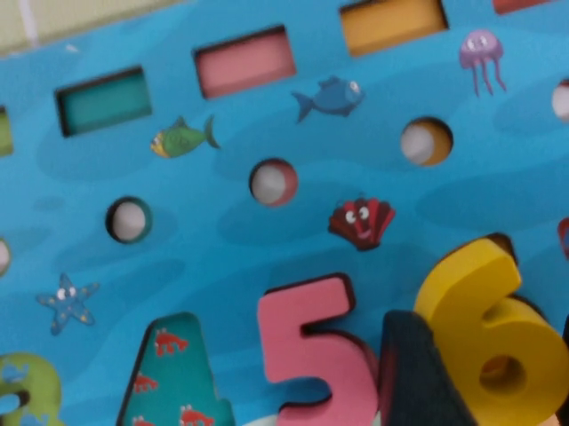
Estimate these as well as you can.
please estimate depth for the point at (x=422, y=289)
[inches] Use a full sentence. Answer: Relative to the camera, the point at (x=422, y=289) sits at a depth of 4.9 in.
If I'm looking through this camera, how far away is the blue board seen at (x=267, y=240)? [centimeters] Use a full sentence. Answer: Along the camera's viewing axis, the blue board seen at (x=267, y=240) is 13.6 cm out.
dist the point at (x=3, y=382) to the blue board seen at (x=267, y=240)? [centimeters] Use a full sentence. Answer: The 3D distance between the point at (x=3, y=382) and the blue board seen at (x=267, y=240) comes to 7.9 cm.
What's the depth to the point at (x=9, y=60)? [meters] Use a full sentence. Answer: In camera coordinates, the point at (x=9, y=60) has a depth of 0.148 m.
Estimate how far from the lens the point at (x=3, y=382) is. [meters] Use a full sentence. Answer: Relative to the camera, the point at (x=3, y=382) sits at a depth of 0.143 m.
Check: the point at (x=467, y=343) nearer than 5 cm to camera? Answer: no
